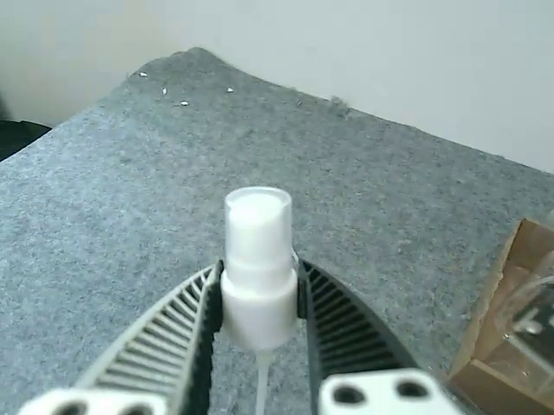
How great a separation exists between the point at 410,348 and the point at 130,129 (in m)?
0.399

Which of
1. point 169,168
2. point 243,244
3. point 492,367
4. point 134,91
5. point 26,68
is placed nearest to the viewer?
point 243,244

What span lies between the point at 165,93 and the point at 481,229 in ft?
1.404

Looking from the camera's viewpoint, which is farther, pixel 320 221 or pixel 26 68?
pixel 26 68

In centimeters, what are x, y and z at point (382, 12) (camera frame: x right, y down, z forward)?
(11.9, -21.8, 43.5)

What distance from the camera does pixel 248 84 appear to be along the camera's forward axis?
22.19 inches

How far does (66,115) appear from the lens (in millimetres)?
947

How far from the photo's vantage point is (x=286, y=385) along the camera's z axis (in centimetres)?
28.9

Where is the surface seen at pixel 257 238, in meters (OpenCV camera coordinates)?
(-0.005, 0.008, 0.107)

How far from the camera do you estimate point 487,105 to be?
0.444 m

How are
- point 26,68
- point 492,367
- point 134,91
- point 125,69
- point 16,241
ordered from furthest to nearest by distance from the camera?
point 26,68 → point 125,69 → point 134,91 → point 16,241 → point 492,367

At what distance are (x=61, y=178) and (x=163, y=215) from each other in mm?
130

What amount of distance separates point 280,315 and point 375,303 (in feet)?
0.777

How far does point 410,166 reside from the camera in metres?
0.456

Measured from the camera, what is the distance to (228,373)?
29.3 centimetres

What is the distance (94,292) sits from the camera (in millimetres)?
335

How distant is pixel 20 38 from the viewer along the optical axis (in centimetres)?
82.8

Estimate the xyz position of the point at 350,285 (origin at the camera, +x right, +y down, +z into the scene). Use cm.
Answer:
(6.7, 6.8, 34.6)

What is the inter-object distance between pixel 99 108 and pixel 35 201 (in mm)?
170

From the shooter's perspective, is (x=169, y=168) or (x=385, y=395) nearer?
(x=385, y=395)

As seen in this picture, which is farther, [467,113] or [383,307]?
[467,113]

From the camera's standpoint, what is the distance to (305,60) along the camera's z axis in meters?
0.521

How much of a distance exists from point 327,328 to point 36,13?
0.892 metres
